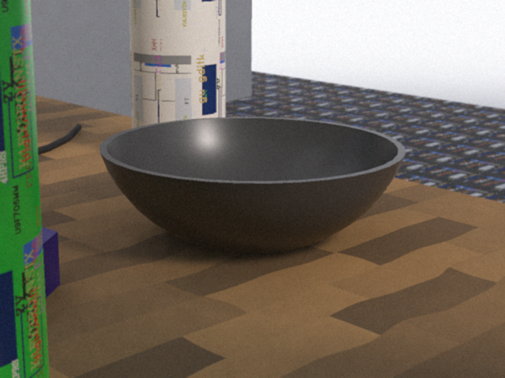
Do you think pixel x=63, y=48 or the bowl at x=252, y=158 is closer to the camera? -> the bowl at x=252, y=158
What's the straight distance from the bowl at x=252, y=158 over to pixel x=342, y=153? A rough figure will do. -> 0.04 meters
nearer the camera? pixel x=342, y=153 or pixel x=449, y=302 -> pixel x=449, y=302
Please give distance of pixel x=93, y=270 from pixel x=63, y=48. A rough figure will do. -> 3.96 meters
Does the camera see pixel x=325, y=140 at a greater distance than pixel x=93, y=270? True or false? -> true
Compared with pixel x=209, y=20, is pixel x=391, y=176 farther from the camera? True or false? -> false
